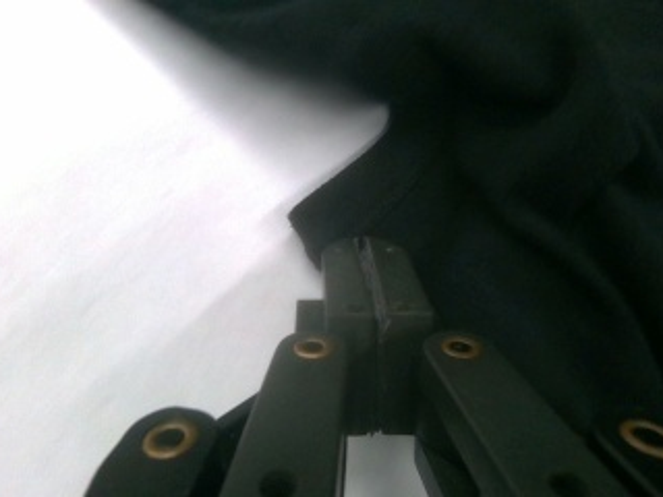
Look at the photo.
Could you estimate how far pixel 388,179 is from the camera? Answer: Close to 16 centimeters.
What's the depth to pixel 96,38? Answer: 15 centimeters from the camera.
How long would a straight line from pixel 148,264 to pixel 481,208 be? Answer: Just about 11 centimeters.
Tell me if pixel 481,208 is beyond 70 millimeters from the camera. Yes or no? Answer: yes
